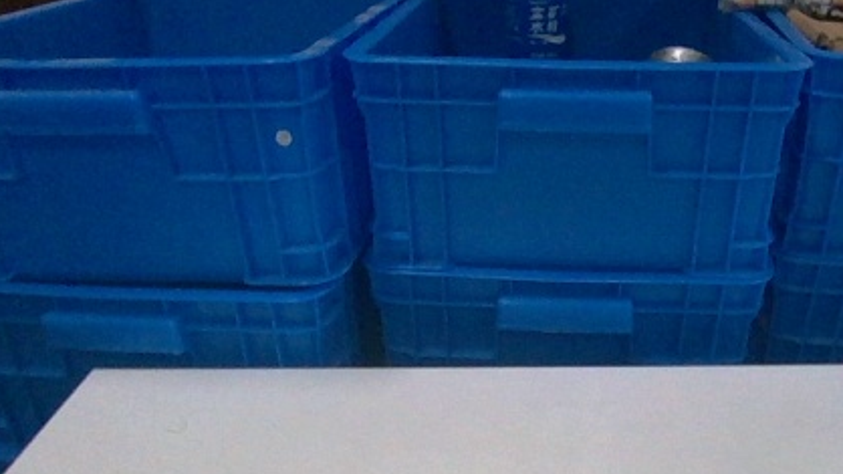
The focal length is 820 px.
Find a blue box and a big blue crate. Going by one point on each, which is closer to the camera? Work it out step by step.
Blue box: pixel (444, 315), depth ≈ 64.2 cm
Big blue crate: pixel (595, 160), depth ≈ 57.5 cm
Compare the depths: 57.5 < 64.2
Closer to the camera: big blue crate
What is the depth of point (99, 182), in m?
0.549
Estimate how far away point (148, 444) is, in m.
0.520
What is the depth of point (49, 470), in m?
0.498
